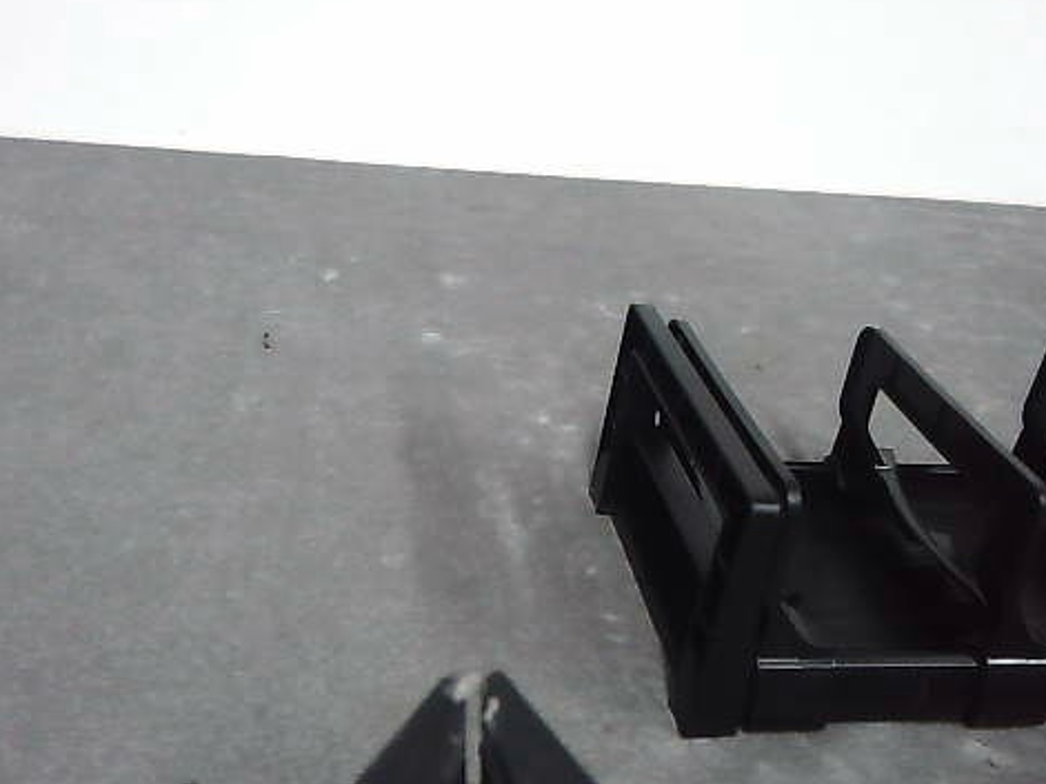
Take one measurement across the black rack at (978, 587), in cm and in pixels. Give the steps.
Actual span ≈ 12.8 cm
Opposite edges: (879, 332), (879, 718)
Span in the image = 718 - 332 = 386 px
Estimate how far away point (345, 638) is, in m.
0.30
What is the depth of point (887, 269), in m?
0.62
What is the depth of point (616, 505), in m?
0.37
